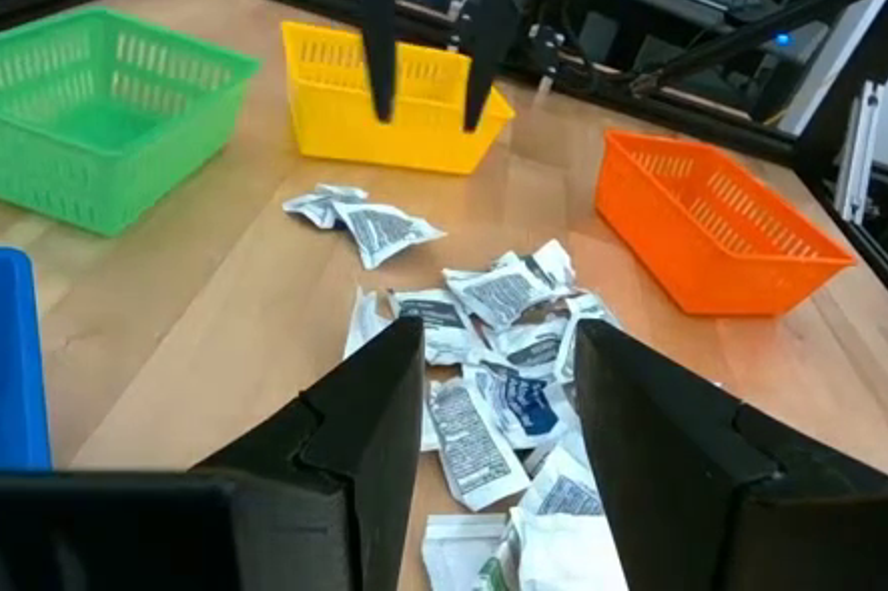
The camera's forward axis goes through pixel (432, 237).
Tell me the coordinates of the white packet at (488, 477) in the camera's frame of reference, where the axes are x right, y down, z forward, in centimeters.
(2.1, 9.0, 24.3)
